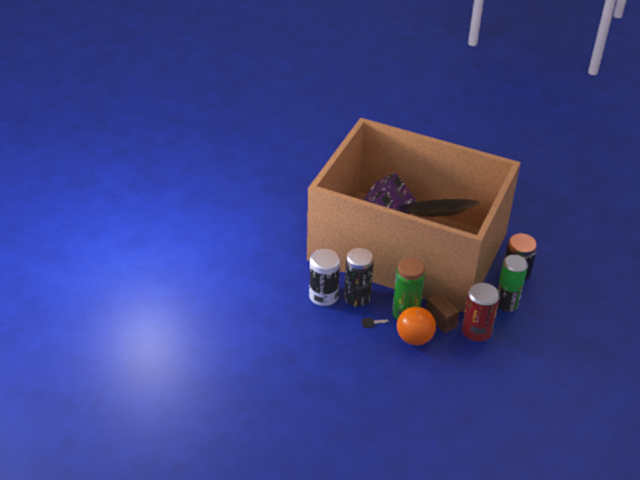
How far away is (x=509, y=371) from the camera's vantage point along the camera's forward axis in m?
2.053

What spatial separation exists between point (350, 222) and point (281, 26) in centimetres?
115.3

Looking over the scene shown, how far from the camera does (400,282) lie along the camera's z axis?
6.803 ft

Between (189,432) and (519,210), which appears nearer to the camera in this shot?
(189,432)

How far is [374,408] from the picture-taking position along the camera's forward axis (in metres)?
1.972

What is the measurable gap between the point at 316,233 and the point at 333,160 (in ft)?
0.564

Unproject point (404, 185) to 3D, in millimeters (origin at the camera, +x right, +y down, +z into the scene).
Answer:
(203, -131, 2327)

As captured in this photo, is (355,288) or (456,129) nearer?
(355,288)

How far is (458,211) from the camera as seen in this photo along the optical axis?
219.3 centimetres

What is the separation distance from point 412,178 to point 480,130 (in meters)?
0.416

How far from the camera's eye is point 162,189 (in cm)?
247.5

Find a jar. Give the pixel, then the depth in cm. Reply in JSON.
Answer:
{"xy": [408, 285], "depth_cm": 206.7}

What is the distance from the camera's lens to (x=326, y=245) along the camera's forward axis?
2234mm

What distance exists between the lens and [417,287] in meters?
2.075

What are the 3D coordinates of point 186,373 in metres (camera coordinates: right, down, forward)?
(-0.280, 0.280, 2.029)

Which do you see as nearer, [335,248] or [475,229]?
[335,248]

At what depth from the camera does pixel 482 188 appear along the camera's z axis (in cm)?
230.7

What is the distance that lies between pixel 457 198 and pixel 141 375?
87.2 centimetres
